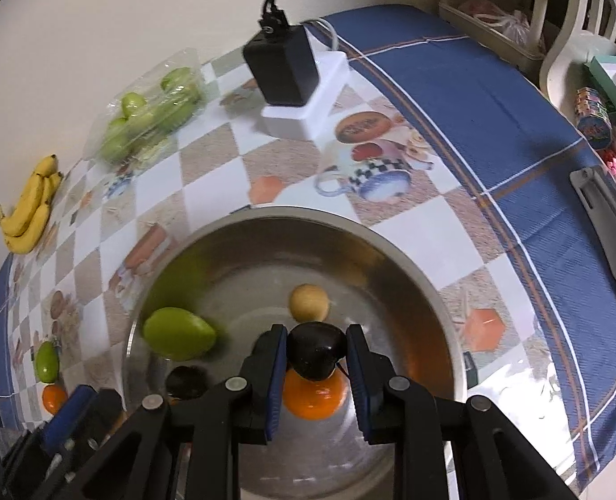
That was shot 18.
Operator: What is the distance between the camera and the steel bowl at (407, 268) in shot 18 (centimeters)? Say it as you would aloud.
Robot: fifteen centimetres
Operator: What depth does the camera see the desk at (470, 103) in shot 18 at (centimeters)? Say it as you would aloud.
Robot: twenty-one centimetres
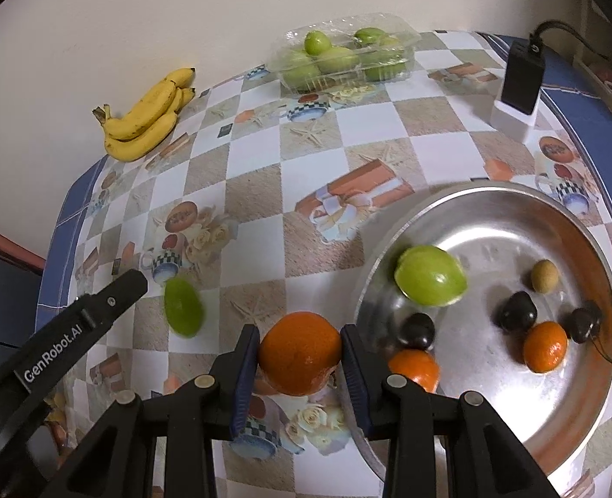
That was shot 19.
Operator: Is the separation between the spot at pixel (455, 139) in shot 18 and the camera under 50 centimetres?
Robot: yes
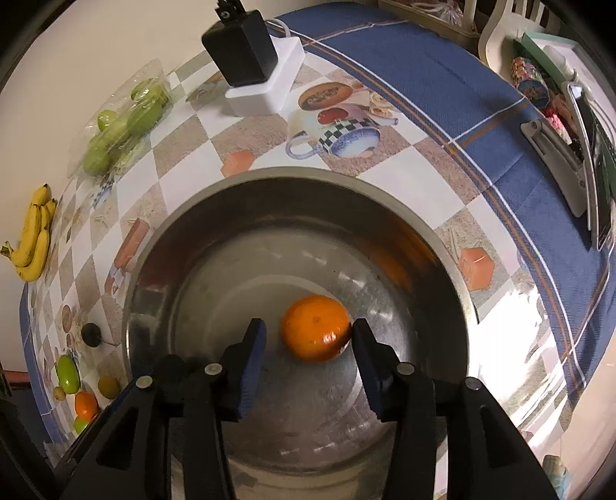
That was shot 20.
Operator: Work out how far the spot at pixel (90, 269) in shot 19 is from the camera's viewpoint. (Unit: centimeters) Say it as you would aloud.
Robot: thirty-four centimetres
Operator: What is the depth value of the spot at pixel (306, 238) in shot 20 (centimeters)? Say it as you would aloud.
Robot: fifteen centimetres
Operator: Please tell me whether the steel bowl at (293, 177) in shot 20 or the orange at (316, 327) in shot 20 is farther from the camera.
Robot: the steel bowl
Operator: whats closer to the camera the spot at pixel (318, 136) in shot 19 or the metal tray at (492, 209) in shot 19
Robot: the metal tray at (492, 209) in shot 19
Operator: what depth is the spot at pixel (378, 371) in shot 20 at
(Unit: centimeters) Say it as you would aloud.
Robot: eight centimetres
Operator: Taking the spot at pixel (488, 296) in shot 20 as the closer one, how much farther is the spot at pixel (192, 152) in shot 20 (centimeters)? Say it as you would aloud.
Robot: seven centimetres
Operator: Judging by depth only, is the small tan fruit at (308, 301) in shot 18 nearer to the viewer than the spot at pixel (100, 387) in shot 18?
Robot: yes
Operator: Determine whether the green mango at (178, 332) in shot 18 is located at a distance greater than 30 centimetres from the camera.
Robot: no
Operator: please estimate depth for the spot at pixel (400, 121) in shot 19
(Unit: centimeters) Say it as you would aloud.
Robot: twenty-four centimetres
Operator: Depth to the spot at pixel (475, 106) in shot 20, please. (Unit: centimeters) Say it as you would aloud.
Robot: fifteen centimetres
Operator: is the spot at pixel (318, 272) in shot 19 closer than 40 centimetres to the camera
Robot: yes
